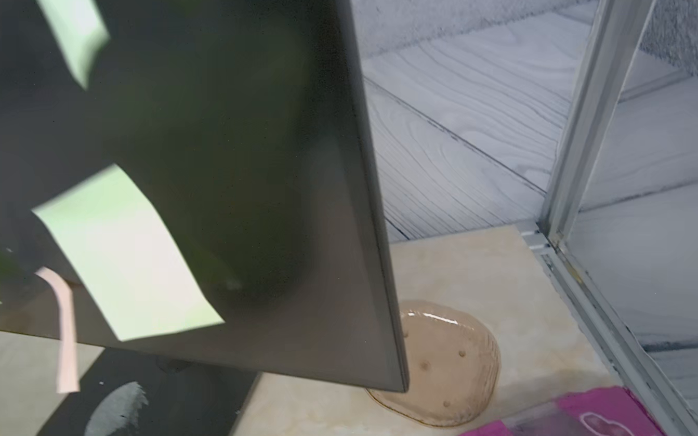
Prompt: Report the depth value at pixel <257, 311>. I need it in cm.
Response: Approximately 15.8 centimetres

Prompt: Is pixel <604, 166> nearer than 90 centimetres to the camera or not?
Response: Yes

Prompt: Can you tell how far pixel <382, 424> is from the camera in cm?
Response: Approximately 33.8 centimetres

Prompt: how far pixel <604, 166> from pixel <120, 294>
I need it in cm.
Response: Approximately 52.6 centimetres

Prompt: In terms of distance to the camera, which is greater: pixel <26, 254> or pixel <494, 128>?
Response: Pixel <494, 128>

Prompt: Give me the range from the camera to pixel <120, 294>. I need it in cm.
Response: Approximately 16.8 centimetres

